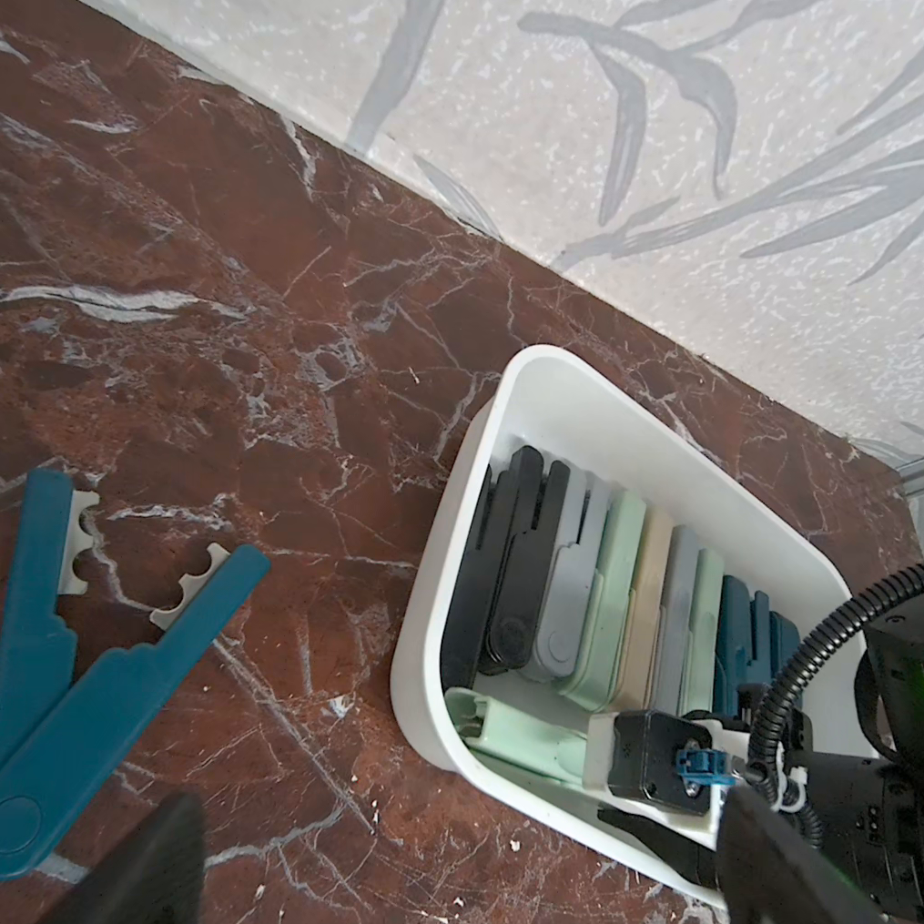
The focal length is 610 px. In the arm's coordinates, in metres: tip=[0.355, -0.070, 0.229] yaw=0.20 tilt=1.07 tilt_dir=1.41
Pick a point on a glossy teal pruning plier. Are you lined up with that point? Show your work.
Glossy teal pruning plier: at (58, 733)
Going straight down, the gripper lands at: (179, 826)
Gap right in the picture ≈ -0.052 m
Gap up in the picture ≈ 0.028 m
Picture right, in the arm's axes = (cos(yaw), sin(yaw)) = (cos(0.20), sin(0.20)) = (0.980, 0.199)
Picture up, in the arm's axes = (-sin(yaw), cos(yaw)) = (-0.199, 0.980)
Move = gap right × picture right + gap up × picture up = -0.052 × (0.980, 0.199) + 0.028 × (-0.199, 0.980) = (-0.057, 0.017) m
New position = tip + move = (0.355, -0.070) + (-0.057, 0.017) = (0.298, -0.053) m
Distance to move = √((-0.057)² + 0.017²) = 0.059 m
Lined up (within 0.02 m)? 0.059 ≥ 0.02, so no
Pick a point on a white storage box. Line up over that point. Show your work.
White storage box: at (556, 406)
Going straight down, the gripper lands at: (179, 826)
Gap right in the picture ≈ 0.189 m
Gap up in the picture ≈ 0.240 m
Picture right, in the arm's axes = (cos(yaw), sin(yaw)) = (cos(0.20), sin(0.20)) = (0.980, 0.199)
Picture up, in the arm's axes = (-sin(yaw), cos(yaw)) = (-0.199, 0.980)
Move = gap right × picture right + gap up × picture up = 0.189 × (0.980, 0.199) + 0.240 × (-0.199, 0.980) = (0.137, 0.273) m
New position = tip + move = (0.355, -0.070) + (0.137, 0.273) = (0.492, 0.203) m
Distance to move = √(0.137² + 0.273²) = 0.305 m
Already lined up (within 0.02 m)? 0.305 ≥ 0.02, so no
